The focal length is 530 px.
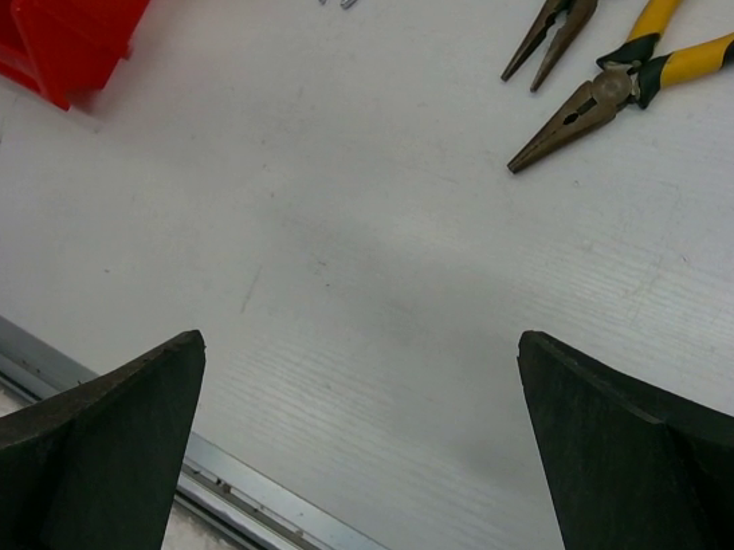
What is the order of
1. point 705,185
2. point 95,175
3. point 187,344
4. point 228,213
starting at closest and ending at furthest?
point 187,344, point 705,185, point 228,213, point 95,175

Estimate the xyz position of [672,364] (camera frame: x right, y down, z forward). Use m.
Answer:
(0.133, 0.039, 0.229)

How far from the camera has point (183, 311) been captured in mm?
316

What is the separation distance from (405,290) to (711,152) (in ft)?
0.513

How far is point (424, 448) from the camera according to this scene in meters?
0.256

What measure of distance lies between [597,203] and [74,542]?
0.795 feet

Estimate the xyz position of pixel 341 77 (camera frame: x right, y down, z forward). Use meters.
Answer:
(-0.015, -0.118, 0.311)

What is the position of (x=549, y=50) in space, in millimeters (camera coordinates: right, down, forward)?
(93, -115, 266)

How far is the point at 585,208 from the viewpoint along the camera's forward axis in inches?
9.96

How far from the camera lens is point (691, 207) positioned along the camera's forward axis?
0.238 m

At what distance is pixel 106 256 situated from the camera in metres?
0.344

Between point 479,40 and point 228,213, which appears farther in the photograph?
point 228,213

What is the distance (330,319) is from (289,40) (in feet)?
0.592

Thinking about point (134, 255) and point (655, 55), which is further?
point (134, 255)

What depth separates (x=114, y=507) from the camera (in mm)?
98

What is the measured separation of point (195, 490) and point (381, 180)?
0.654ft

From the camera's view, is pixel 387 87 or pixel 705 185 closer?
pixel 705 185

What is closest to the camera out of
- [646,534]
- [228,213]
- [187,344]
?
[646,534]

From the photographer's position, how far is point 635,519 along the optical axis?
0.087 m

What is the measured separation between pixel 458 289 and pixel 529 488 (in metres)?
0.097

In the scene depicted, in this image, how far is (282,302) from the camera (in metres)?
0.296

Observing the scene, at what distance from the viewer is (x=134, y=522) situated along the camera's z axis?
106mm

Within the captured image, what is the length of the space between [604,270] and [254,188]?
0.198 m
